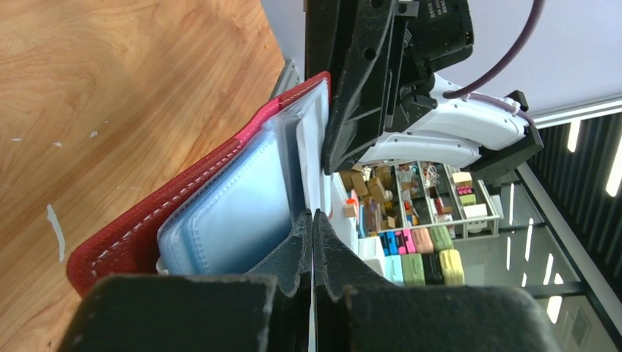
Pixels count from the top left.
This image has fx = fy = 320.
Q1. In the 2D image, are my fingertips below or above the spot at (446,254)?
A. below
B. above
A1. B.

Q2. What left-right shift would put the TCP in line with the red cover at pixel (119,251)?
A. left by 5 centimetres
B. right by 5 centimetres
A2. A.

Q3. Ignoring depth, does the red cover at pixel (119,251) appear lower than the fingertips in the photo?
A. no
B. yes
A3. B.

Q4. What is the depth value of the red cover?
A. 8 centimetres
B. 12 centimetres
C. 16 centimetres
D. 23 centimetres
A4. A.

